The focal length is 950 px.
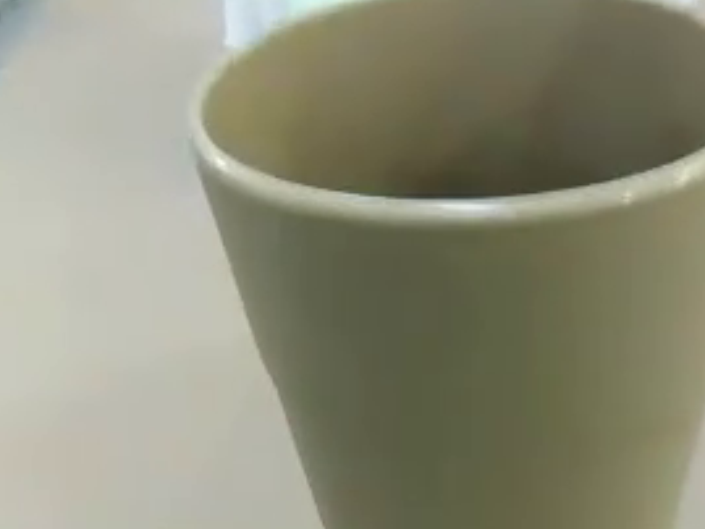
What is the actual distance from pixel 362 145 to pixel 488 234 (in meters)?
0.074

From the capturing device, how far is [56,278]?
0.407 meters

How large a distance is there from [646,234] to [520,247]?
0.052 ft

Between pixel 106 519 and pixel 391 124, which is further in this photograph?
pixel 106 519

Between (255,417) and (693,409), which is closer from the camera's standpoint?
(693,409)

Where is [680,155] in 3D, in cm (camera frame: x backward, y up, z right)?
(-15.8, 2.0, 5.6)

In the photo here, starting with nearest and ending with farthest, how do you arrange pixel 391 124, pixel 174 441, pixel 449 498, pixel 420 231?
1. pixel 420 231
2. pixel 449 498
3. pixel 391 124
4. pixel 174 441

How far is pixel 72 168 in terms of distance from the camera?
49.9cm

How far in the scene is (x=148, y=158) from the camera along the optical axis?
49.1 cm

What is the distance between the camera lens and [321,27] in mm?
165

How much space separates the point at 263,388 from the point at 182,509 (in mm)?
57

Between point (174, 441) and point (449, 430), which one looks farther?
point (174, 441)

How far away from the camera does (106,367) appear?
1.147 ft

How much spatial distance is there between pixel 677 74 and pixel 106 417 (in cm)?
23.9

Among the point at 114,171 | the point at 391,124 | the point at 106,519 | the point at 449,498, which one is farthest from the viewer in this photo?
the point at 114,171

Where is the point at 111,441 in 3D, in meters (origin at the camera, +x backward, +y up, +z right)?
(-0.315, -0.059, -0.083)

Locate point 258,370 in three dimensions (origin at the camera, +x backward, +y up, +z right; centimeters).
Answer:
(-33.5, -3.7, -3.4)

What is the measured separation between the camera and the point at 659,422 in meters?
0.133

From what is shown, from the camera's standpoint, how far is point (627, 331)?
0.384 feet

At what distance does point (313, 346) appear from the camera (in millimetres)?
128

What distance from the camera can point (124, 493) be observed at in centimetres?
29.4
